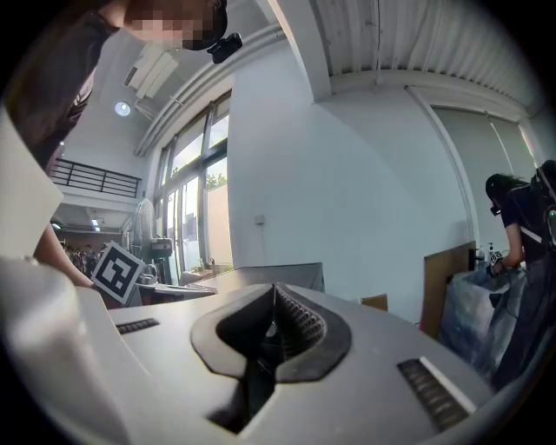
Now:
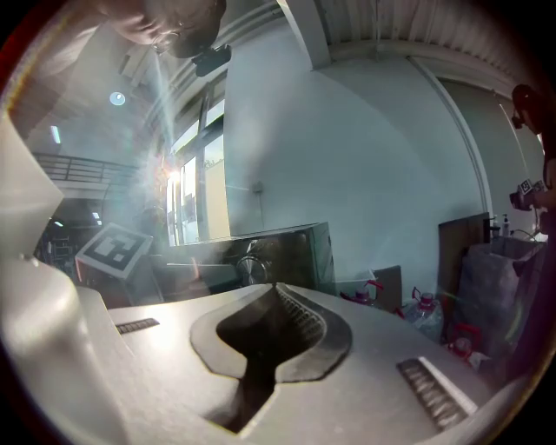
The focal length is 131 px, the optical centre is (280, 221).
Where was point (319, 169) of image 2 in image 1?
[316, 207]
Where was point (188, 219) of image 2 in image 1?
[188, 237]
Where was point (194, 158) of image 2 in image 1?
[196, 178]
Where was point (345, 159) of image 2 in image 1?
[340, 199]
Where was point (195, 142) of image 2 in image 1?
[198, 161]
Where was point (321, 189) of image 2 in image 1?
[317, 225]
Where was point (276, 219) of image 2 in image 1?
[276, 250]
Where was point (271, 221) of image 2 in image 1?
[271, 251]
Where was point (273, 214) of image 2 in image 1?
[273, 245]
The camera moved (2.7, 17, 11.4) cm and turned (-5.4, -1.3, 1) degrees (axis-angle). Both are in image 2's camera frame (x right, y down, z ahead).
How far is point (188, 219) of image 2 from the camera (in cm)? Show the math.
Match in image 1: (188, 237)
Lens distortion: too large to triangulate
Depth by eye ≈ 215.7 cm
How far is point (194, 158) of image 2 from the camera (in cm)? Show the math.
Match in image 1: (196, 178)
Lens distortion: too large to triangulate
Depth by eye ≈ 208.4 cm
